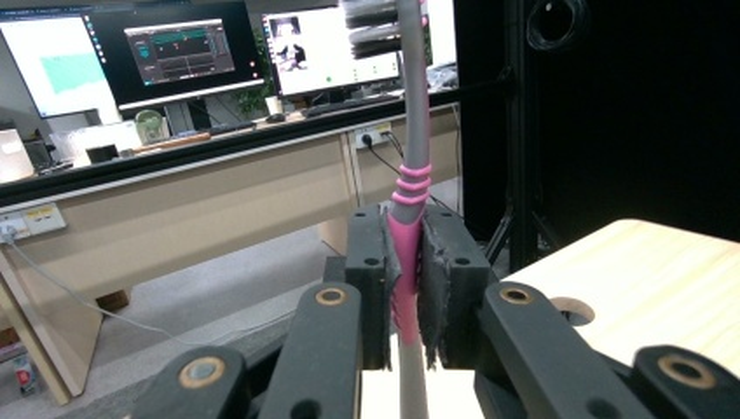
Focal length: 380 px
Depth reading at the toothbrush at pixel (412, 131)? In m, please.
0.09 m
What's the range from the camera to the point at (651, 89)? In m, please.
0.98 m
So which is further, the point at (412, 177) or the point at (189, 322)?
The point at (189, 322)
What's the range from the camera to the point at (452, 123)? In m, please.
1.74 m
is the point at (360, 119) more distant from the lens than the point at (463, 192)
(Y/N)
N
